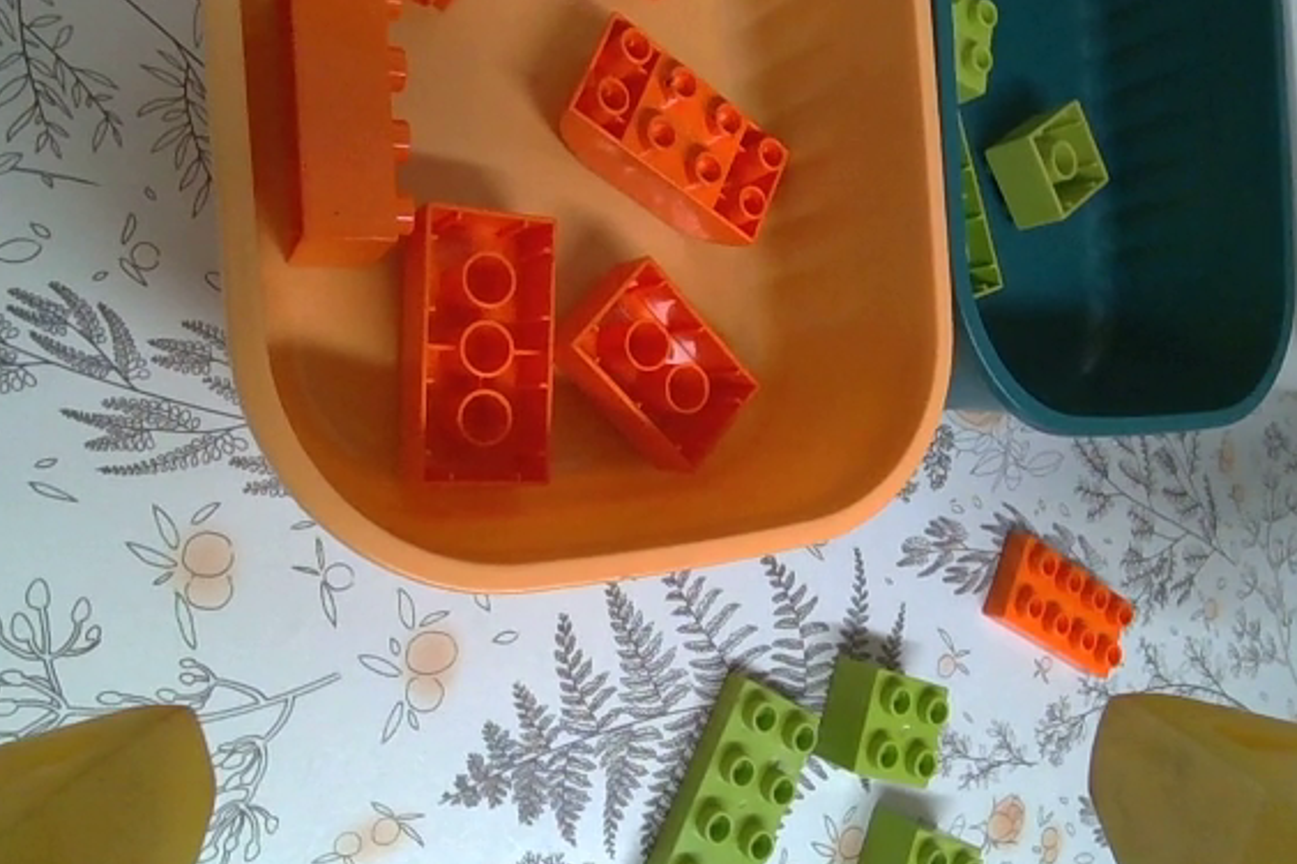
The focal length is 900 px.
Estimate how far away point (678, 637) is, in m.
0.26
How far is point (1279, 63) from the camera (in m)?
0.30
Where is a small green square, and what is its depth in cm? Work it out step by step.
Location: (883, 722)
Edge pixels: (826, 709), (938, 737)
Size in the image = sqrt((938 - 826)^2 + (737 - 709)^2) = 115 px
Real size: about 3.6 cm
Depth = focal length * real size / size in the image = 900 * 3.6 / 115 = 28.2 cm
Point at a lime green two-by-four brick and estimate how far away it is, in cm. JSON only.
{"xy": [717, 835], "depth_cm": 24.9}
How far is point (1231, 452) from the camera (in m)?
0.40
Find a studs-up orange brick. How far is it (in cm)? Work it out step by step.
Location: (1047, 595)
Edge pixels: (1037, 644), (1082, 569)
Size in the image = sqrt((1082 - 1037)^2 + (644 - 569)^2) = 87 px
Real size: about 3.2 cm
Depth = focal length * real size / size in the image = 900 * 3.2 / 87 = 33.1 cm
